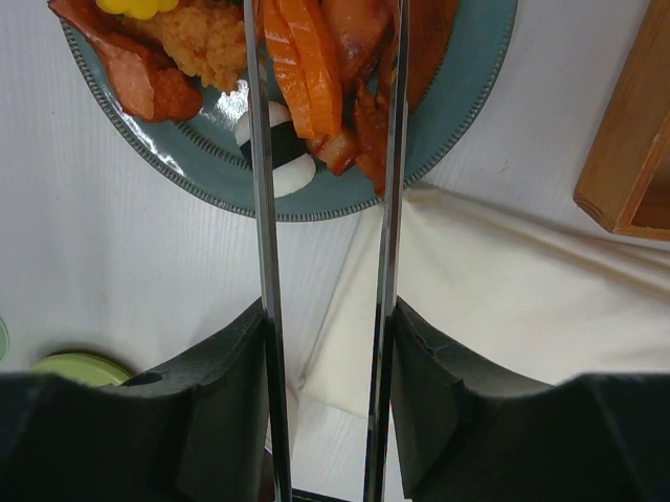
<question>Please identify whether the food seen at <294, 172> or the cream cloth seen at <557, 305> is farther from the gripper's fingertips. Format: JSON</question>
<answer>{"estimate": "cream cloth"}</answer>
<question>in this photo, which way does the cream cloth seen at <557, 305> have to slide to end up at the lime-green lid seen at <91, 370>: right or left? Format: JSON</question>
<answer>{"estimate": "left"}</answer>
<question>Would carrying the lime-green lid seen at <91, 370> to the food seen at <294, 172> move it farther from the camera or closer to the camera? Format: JSON</question>
<answer>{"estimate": "closer"}</answer>
<question>Which way, up or down in the image, would the food seen at <294, 172> have to slide to end up at the lime-green lid seen at <91, 370>? Format: JSON</question>
<answer>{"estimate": "down"}</answer>
